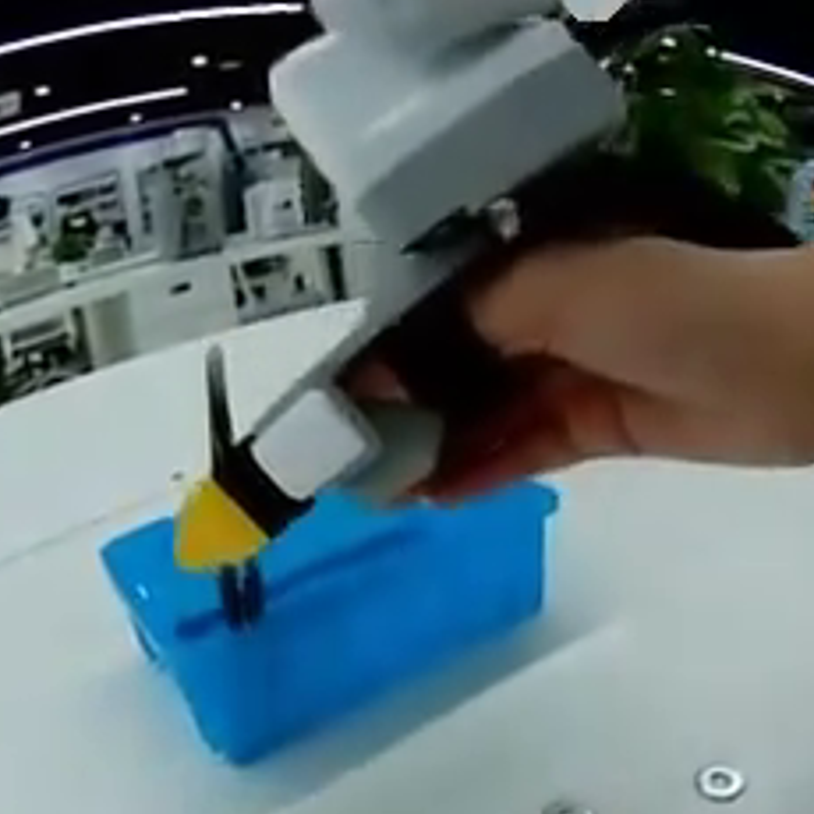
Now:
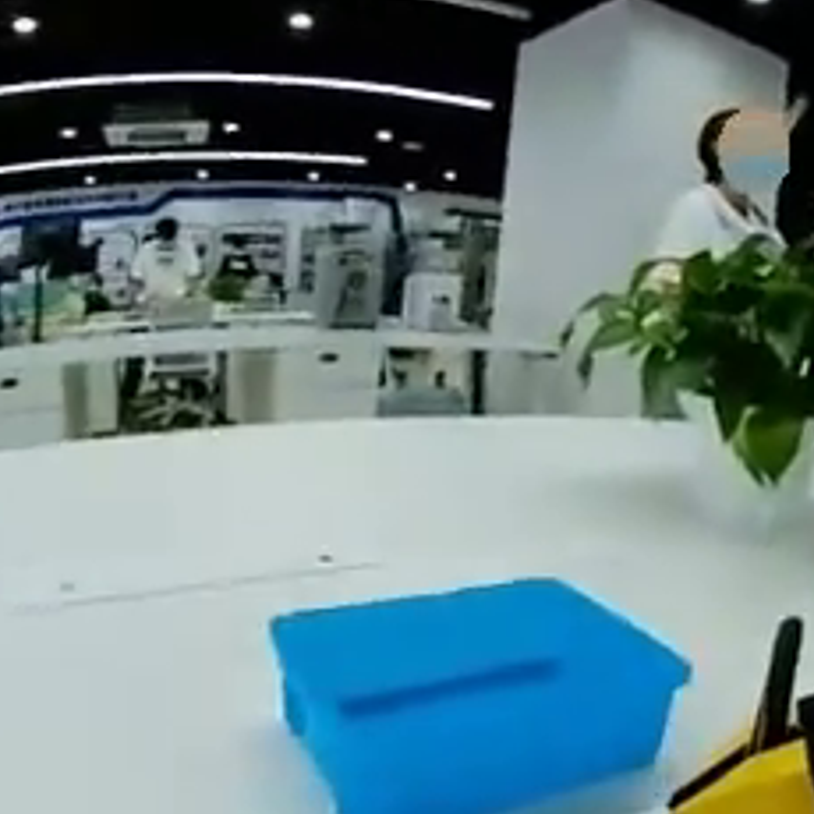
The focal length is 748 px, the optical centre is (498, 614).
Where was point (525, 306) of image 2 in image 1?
hidden
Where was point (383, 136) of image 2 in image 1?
[199, 61]
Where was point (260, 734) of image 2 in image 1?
[123, 675]
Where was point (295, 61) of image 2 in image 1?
[94, 10]
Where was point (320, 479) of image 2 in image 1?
[171, 403]
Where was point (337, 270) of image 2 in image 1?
[174, 202]
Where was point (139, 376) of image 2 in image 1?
[2, 358]
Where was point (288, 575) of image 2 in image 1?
[139, 504]
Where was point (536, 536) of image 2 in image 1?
hidden
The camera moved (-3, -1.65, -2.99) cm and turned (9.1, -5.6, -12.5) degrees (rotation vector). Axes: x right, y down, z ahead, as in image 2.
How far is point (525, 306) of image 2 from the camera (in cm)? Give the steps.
Match in image 1: hidden, so can't triangulate
Estimated depth: about 320.8 cm
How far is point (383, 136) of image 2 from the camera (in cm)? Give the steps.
Match in image 1: (199, 61)
Lens distortion: too large to triangulate
Estimated depth: about 437.7 cm
